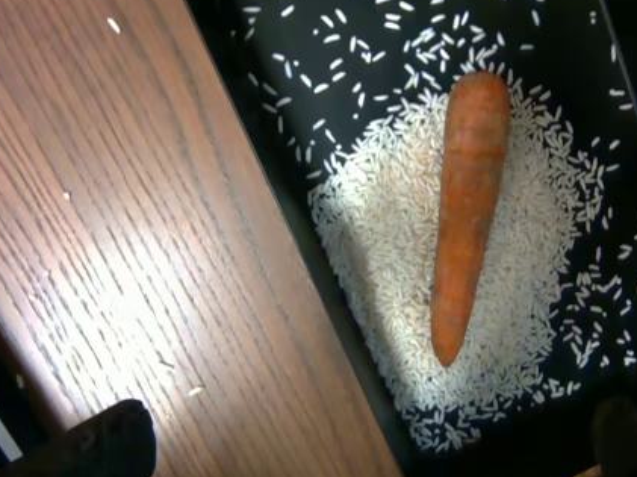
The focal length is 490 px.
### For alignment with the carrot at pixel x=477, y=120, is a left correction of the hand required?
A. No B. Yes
A.

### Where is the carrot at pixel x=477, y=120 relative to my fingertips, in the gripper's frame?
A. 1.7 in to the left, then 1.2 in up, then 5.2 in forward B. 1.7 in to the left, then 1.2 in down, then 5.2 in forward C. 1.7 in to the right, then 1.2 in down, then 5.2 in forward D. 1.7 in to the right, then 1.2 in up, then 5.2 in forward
D.

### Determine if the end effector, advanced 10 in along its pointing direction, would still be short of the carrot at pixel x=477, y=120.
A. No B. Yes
A.

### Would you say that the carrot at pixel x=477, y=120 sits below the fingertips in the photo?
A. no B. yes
A.

